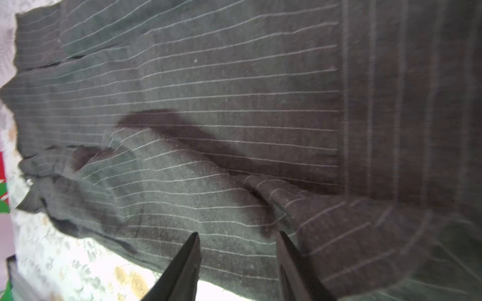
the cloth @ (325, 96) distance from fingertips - 0.104 metres
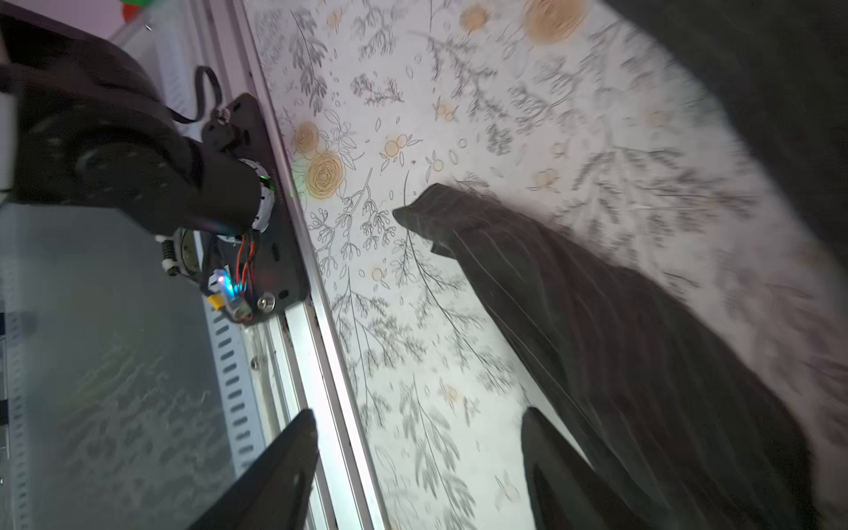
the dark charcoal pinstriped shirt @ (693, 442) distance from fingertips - 0.148 metres
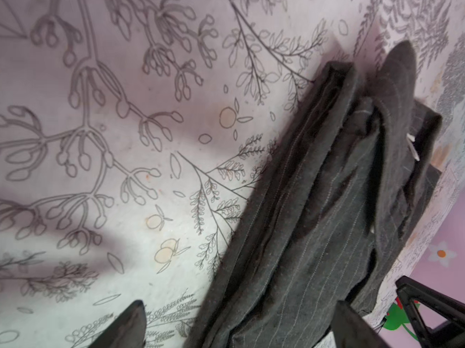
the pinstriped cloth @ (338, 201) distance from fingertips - 0.072 metres
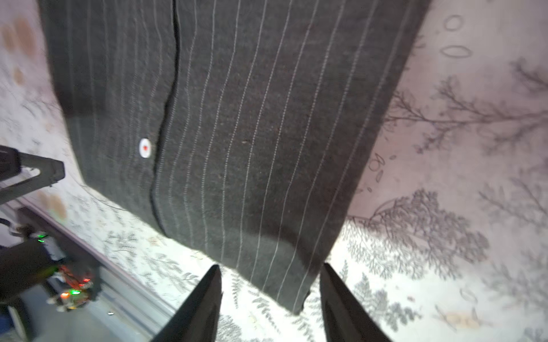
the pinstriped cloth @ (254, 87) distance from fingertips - 0.091 metres
